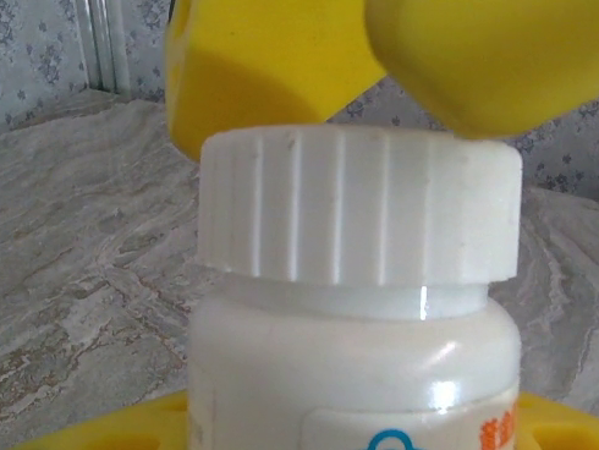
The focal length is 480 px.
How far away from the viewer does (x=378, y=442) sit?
1.75 inches

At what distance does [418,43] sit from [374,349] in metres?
0.027

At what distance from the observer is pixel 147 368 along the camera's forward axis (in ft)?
1.038

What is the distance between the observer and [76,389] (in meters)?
0.300

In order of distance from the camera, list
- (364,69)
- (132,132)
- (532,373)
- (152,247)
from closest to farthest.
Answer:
(364,69) < (532,373) < (152,247) < (132,132)

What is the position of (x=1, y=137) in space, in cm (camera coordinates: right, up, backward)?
(-31.8, 9.3, -53.1)

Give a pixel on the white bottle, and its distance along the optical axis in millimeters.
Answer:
(351, 423), 44 millimeters

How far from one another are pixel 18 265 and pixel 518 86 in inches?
16.48

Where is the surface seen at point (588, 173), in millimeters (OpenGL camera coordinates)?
(387, 70, -614)

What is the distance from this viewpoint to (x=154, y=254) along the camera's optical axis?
1.330 ft

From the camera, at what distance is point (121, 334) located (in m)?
0.337

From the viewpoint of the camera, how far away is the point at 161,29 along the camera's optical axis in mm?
667

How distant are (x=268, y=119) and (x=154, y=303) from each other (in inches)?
11.84

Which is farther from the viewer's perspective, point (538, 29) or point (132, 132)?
point (132, 132)

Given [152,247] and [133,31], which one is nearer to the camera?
[152,247]

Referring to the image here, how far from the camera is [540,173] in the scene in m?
0.631

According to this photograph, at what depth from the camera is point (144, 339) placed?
1.100 ft

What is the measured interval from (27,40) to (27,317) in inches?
15.25
